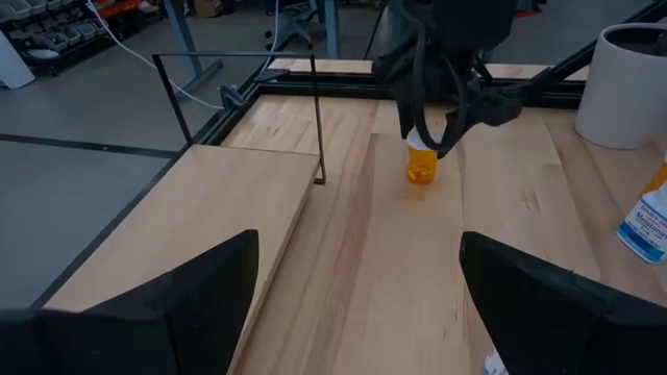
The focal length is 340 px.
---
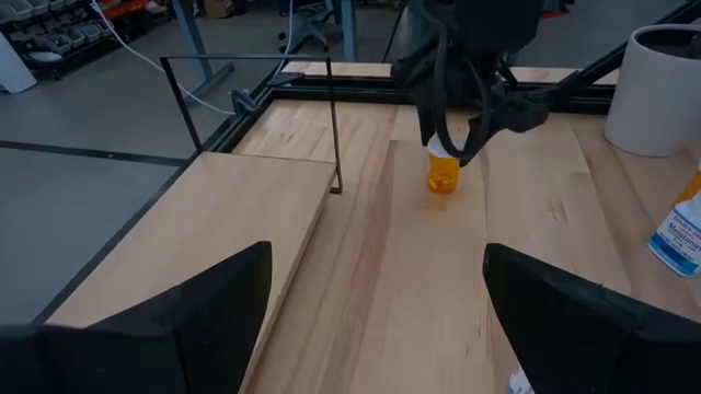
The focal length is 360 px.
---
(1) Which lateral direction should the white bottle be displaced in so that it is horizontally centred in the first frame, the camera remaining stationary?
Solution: left
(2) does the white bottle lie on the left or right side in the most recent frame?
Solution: right
